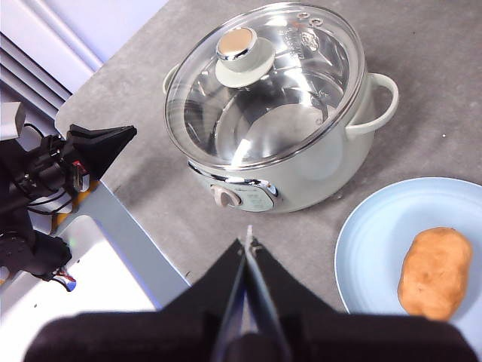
Splitting the image down the middle and listing items per half, on which half's list, left or right, does the plate at (377, 234) not appear?
left
In a depth image where larger numbers mean farther from the camera, which would have the larger value, the lid or the potato?
the lid
For someone behind the camera facing the same way, is the potato on their right-hand side?
yes
Seen from in front of a backlit sign showing this photo, does the lid appear to the right or left of the potato?
left
Assuming the lid and the potato were identical in real size, which would cover more pixels, the potato or the lid?
the potato
Is there more horizontal room between the plate at (377, 234) and the right edge of the photo than between it and the left edge?
no
